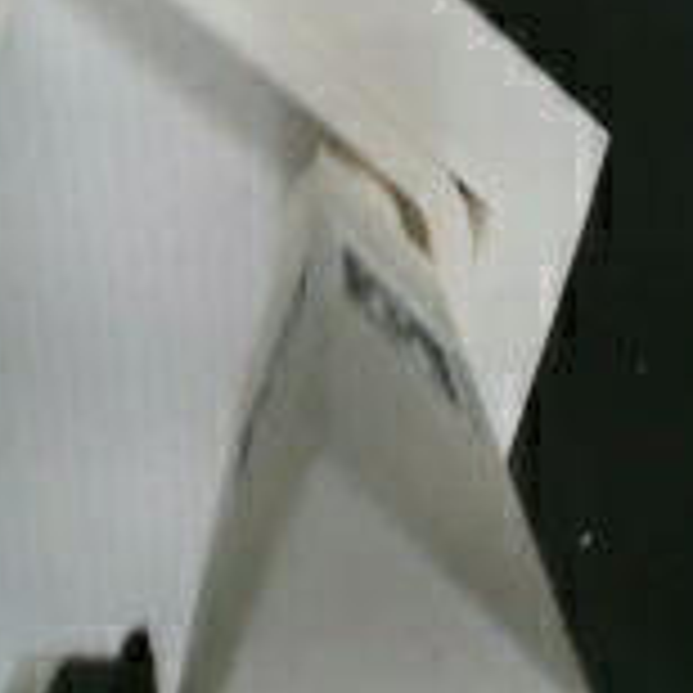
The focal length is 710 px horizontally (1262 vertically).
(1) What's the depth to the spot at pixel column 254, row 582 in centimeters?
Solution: 6.5
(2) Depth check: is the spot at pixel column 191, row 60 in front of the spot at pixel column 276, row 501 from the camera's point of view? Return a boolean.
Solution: False
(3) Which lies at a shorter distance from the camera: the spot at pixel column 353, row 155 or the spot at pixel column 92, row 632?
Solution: spot at pixel column 353, row 155
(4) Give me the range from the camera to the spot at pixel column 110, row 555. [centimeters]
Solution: 20.5
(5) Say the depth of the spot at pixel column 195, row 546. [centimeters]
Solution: 20.5
